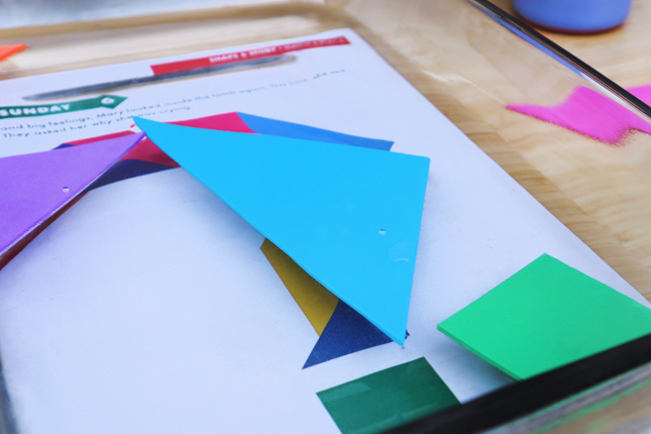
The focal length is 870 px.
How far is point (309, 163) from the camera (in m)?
0.360
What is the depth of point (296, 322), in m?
0.308
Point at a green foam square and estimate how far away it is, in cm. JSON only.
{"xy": [549, 320], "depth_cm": 30.1}
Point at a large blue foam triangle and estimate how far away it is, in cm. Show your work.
Pixel: (318, 209)
Endpoints: (136, 118), (414, 264)
Span in the image = √((414 − 136)² + (264 − 118)²) = 314 px
Real span ≈ 12.4 cm
Distance = focal length × real span ÷ span in the image = 870 × 12.4 ÷ 314 = 34.4 cm
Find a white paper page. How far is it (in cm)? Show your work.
Pixel: (206, 303)
Endpoints: (9, 386), (495, 164)
Span in the image = √((495 − 9)² + (386 − 164)²) = 534 px
Real span ≈ 19.2 cm
Distance = focal length × real span ÷ span in the image = 870 × 19.2 ÷ 534 = 31.3 cm
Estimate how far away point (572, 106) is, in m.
0.383
